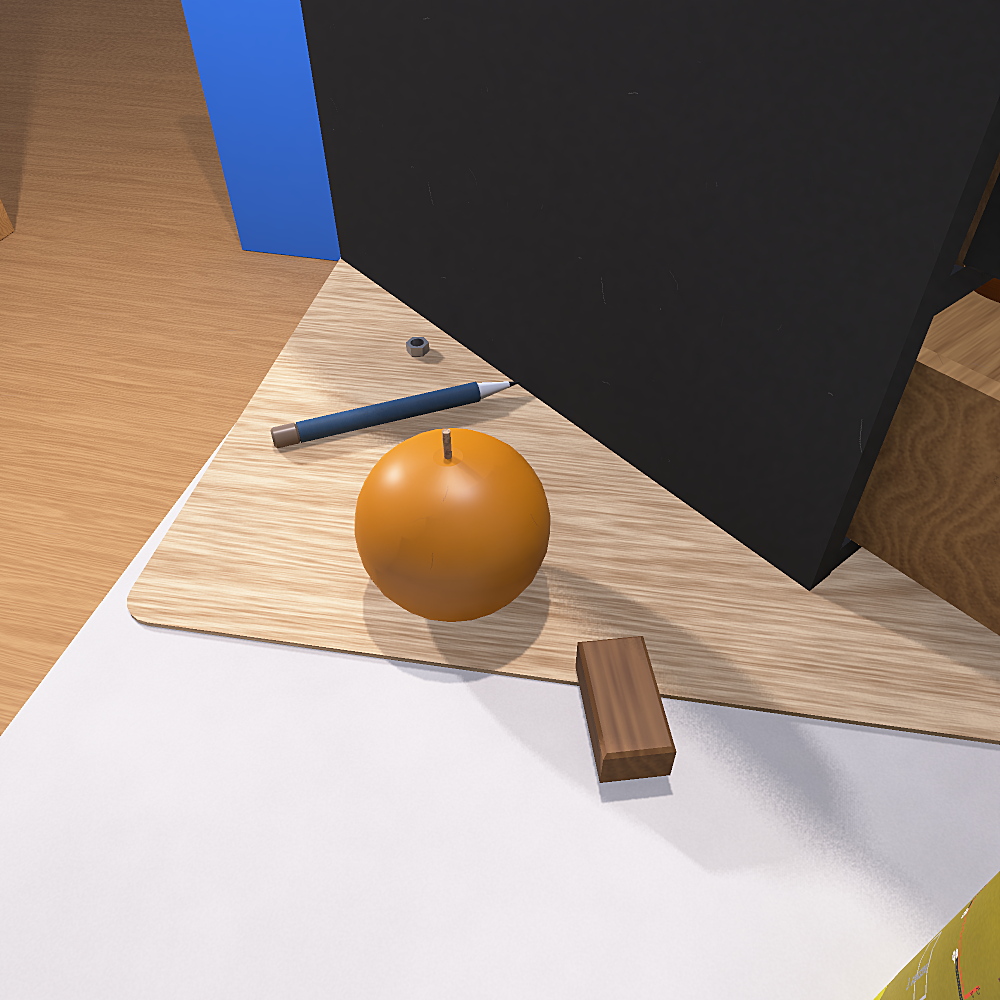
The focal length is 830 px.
Pick the nearer of the pen at pixel x=384, y=412 and pixel x=503, y=987. Return JSON.
Answer: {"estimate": "pixel x=503, y=987"}
Does the camera see pixel x=349, y=459 from a shorter distance than the block at pixel x=624, y=710? Return JSON.
Answer: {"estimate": false}
Tell me how far into the scene the nut at pixel x=417, y=346 sits, measured from the camera. Report lengths in mm. No need to be exact. Return JSON.
Answer: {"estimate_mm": 397}
